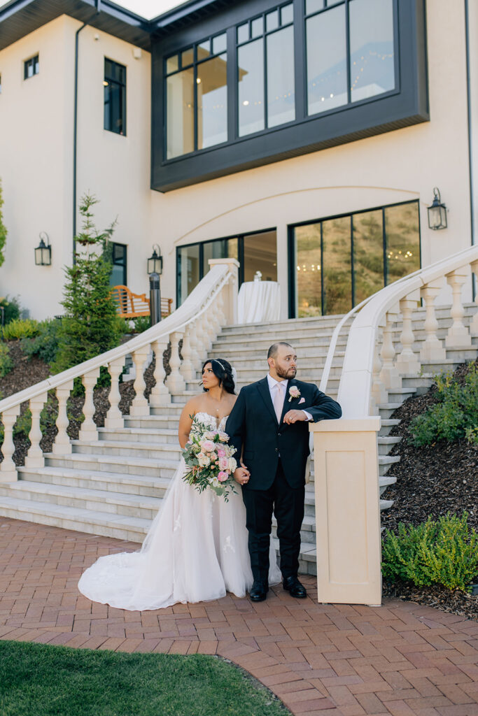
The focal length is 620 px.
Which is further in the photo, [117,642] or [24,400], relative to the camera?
[24,400]

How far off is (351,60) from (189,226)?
5.84m

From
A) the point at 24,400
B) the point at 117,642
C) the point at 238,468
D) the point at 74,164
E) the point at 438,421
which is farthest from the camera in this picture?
the point at 74,164

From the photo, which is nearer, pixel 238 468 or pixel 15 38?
pixel 238 468

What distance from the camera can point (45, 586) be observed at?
16.3 feet

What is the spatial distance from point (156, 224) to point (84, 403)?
9161 millimetres

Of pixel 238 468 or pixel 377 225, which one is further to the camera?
pixel 377 225

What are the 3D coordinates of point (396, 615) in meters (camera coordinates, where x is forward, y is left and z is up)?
(4.17, -1.06, -1.74)

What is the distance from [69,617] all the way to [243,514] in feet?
4.80

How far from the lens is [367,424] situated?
4.38 metres

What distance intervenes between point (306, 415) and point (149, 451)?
3.94m

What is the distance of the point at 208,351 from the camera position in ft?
34.1

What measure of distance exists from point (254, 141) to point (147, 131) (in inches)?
165

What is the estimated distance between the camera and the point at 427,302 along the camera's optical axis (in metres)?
7.55

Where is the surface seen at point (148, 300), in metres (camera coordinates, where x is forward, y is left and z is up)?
(16.12, 2.38, 1.51)

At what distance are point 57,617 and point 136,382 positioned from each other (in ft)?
15.9

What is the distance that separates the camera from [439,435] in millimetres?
6113

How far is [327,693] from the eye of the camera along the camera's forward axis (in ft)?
10.4

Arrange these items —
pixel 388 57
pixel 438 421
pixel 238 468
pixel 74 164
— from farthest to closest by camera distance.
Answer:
pixel 74 164 → pixel 388 57 → pixel 438 421 → pixel 238 468

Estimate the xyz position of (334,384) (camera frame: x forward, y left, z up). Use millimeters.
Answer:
(7941, -1224, -338)

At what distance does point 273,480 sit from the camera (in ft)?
14.9

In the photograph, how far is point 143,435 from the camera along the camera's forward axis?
27.5 ft

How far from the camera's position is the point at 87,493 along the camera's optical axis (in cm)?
726
